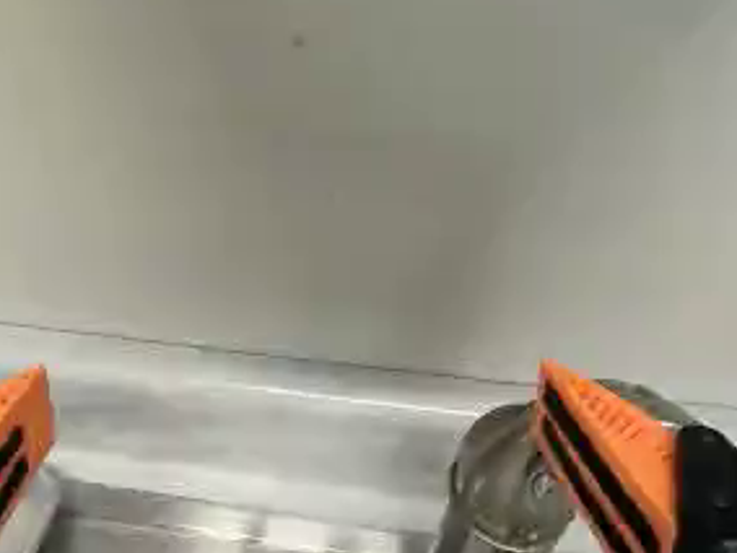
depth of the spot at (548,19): 23.4 cm
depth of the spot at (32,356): 37.4 cm
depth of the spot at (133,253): 33.1 cm
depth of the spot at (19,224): 32.0 cm
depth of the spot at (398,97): 25.9 cm
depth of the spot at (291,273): 33.6 cm
